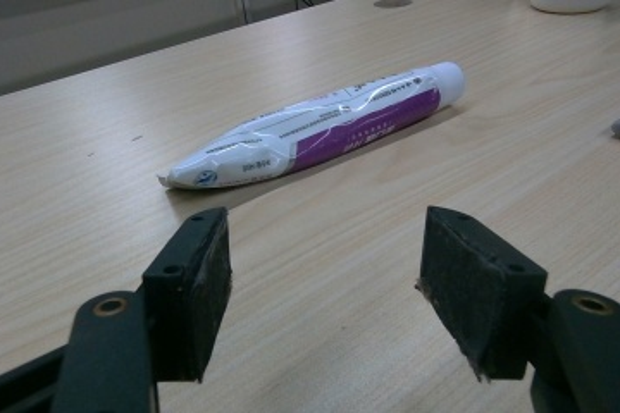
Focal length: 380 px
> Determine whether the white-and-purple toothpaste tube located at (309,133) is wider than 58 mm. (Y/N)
N
